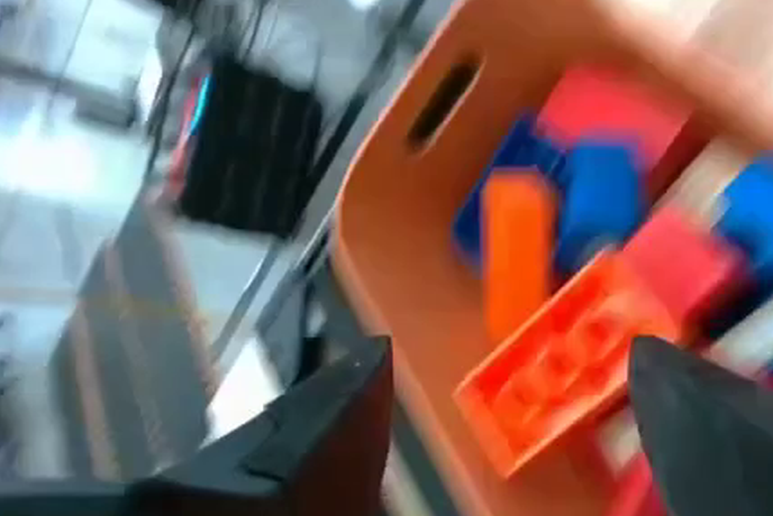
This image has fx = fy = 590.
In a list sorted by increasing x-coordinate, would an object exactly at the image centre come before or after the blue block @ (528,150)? Before.
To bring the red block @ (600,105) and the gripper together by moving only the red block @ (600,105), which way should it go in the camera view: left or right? Left.
